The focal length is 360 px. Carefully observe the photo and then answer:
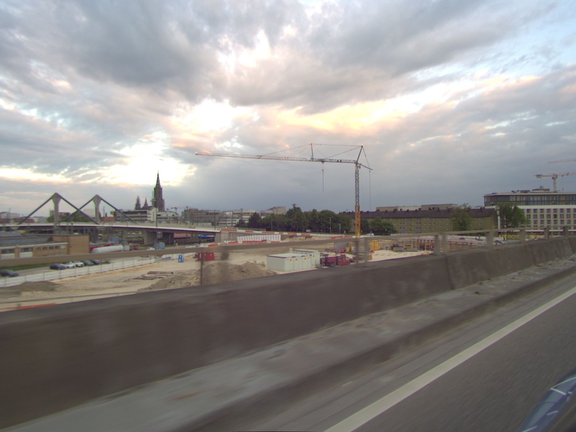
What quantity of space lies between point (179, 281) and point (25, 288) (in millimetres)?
32433

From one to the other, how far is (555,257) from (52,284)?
79.8 m

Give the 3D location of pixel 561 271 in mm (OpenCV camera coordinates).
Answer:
(6340, 1251, 8584)

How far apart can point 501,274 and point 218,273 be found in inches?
1675

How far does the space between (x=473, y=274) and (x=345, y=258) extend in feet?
245

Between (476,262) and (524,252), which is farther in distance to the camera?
(524,252)

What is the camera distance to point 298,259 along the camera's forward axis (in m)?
73.4

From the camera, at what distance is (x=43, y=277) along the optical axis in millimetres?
71600

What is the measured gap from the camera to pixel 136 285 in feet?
197

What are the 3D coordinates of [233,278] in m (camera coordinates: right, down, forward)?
(-7.18, 7.97, 46.68)

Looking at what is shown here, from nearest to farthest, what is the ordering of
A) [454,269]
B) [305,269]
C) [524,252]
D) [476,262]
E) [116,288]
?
[454,269], [476,262], [524,252], [116,288], [305,269]

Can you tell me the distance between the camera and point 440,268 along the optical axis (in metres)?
6.14

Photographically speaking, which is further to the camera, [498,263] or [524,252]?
[524,252]

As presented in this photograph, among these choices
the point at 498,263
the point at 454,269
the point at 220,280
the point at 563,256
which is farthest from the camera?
the point at 220,280

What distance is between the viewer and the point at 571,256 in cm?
1128

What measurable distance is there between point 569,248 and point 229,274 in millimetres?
39396

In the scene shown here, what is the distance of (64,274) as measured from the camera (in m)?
75.9

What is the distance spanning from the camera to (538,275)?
7688 mm

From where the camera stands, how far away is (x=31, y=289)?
58.4m

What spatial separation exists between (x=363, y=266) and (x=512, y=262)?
224ft

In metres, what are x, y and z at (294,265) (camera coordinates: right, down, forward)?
(1.23, 9.78, 72.69)

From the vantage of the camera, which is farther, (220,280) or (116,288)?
(116,288)

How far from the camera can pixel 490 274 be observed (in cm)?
753
